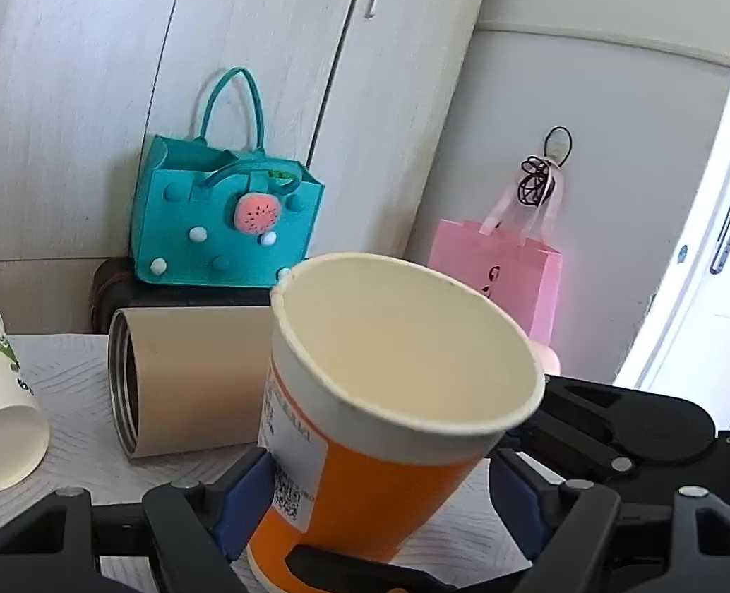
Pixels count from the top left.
Which one is deeper in the image, the pink bag at (502, 273) or the beige tumbler at (187, 386)?
the pink bag
Please determine how far apart the teal bag at (225, 225) and the spot at (132, 157) are. Write numbers in words.
twenty-four centimetres
Quick one: depth of the orange paper cup at (371, 451)? Write numbers in words.
twelve centimetres
Tell me how far it is between the pink bag at (502, 273) and the orange paper cup at (371, 451). Write numbers in words.
ninety-three centimetres
In terms of depth, which comes first from the camera: the spot at (614, 20) or the spot at (38, 178)?
the spot at (38, 178)
